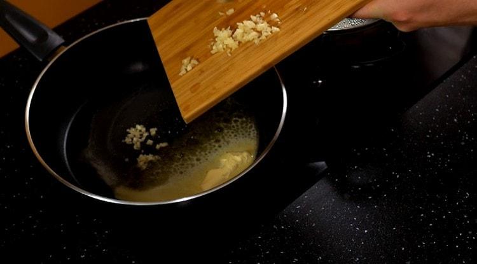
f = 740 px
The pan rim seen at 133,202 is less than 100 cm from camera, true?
yes
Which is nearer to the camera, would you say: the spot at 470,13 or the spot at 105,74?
spot at 470,13
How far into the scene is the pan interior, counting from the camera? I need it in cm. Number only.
89.0
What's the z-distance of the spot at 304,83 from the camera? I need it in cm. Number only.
84.8
